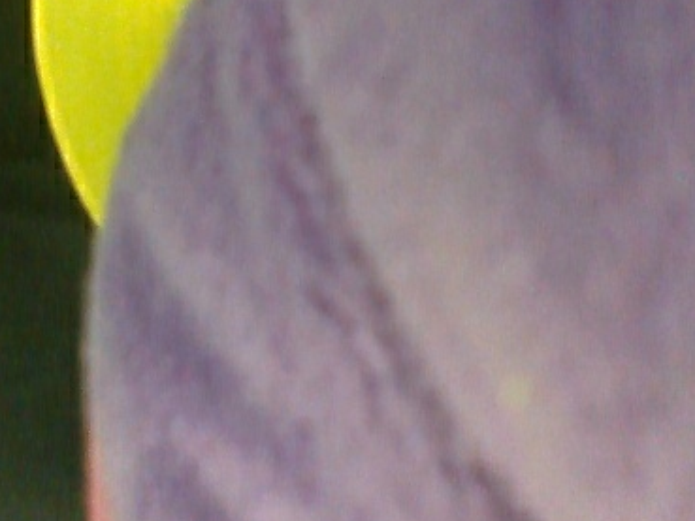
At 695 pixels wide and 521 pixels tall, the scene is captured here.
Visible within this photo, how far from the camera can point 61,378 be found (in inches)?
8.25

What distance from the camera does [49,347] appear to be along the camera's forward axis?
20.9 cm

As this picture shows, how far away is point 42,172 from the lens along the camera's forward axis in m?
0.208

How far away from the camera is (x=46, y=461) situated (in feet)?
0.690

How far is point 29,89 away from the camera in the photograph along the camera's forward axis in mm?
207

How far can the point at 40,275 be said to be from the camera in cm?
20.9
